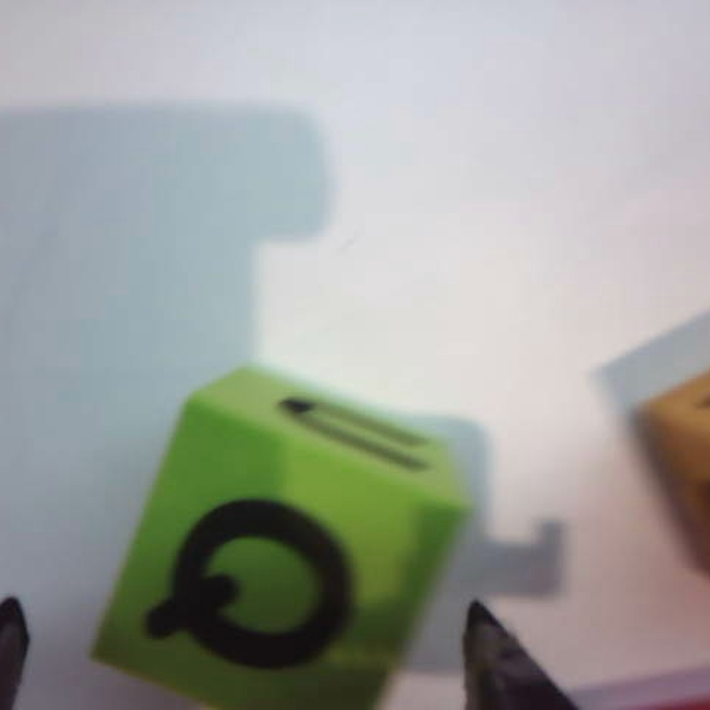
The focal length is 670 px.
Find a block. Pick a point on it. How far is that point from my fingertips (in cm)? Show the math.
Where the fingertips would meet: pixel (241, 626), depth ≈ 9.5 cm
Block: pixel (302, 516), depth ≈ 11.3 cm
Forward = object depth - fingertip depth = 11.3 - 9.5 = 1.8 cm
Right of the fingertips ≈ 0.8 cm
Down from the fingertips ≈ -1.1 cm
Straight-line distance = √(forward² + right² + down²) = √(1.8² + 0.8² + (-1.1)²) = 2.3 cm
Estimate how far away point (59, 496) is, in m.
0.171
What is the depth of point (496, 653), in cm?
8.6
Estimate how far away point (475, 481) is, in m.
0.158
